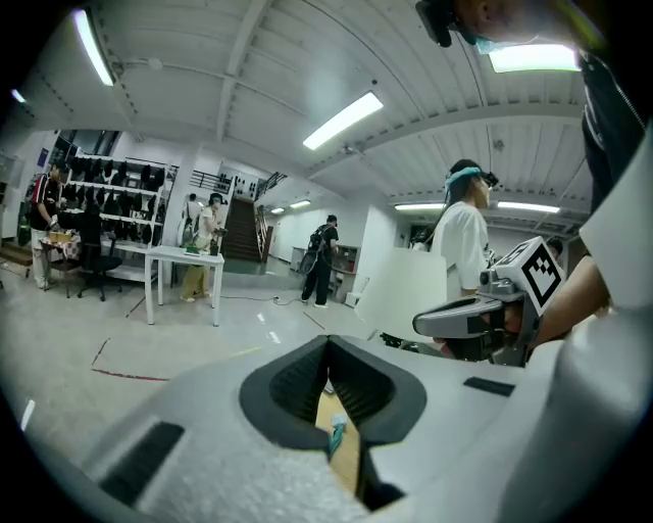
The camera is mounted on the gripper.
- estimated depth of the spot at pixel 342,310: 123in
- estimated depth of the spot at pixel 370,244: 153in
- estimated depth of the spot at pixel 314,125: 77in
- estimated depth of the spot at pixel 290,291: 141in
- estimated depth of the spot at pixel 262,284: 131in
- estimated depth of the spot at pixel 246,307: 87in
